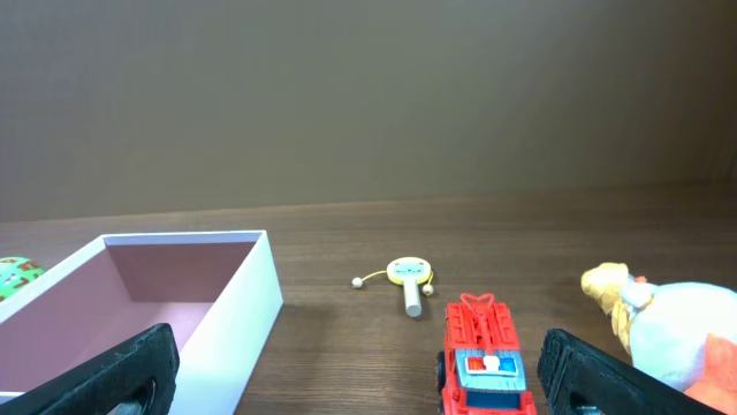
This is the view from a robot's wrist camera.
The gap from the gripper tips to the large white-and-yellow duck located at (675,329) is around 26.7 cm.
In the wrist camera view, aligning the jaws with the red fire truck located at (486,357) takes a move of 7.4 cm right and 10.9 cm down.
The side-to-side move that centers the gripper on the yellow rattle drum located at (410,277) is 4.8 cm right.
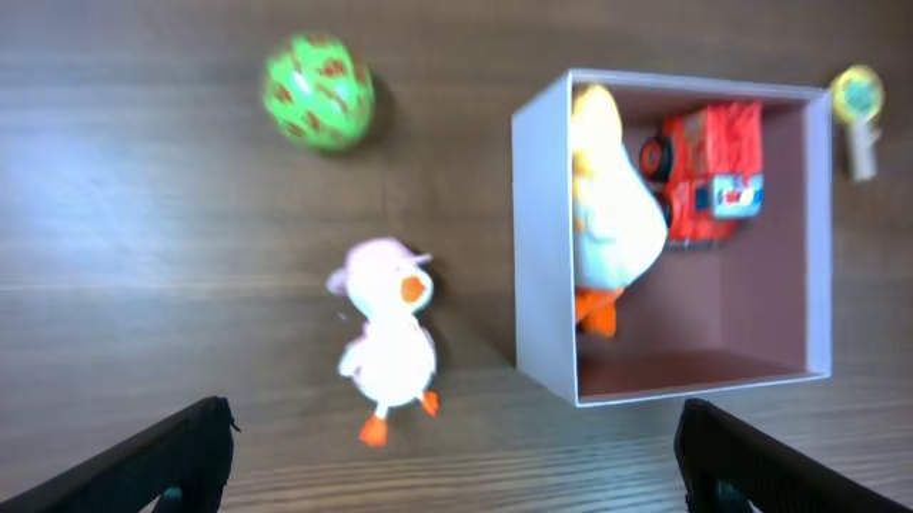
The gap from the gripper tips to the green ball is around 21.7 cm.
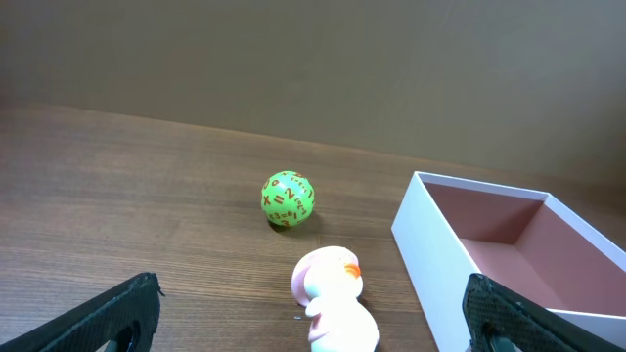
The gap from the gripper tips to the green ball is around 25.9 cm.
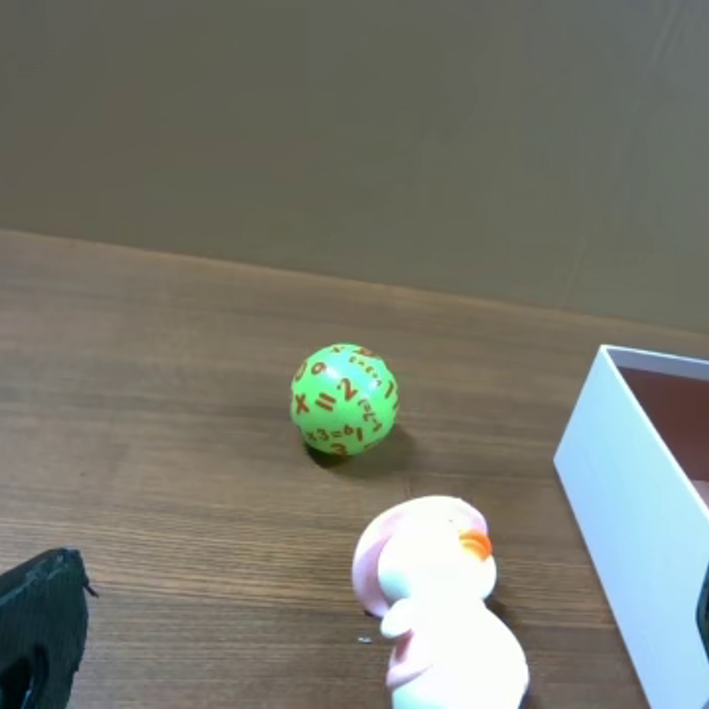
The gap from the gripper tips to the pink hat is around 19.7 cm.
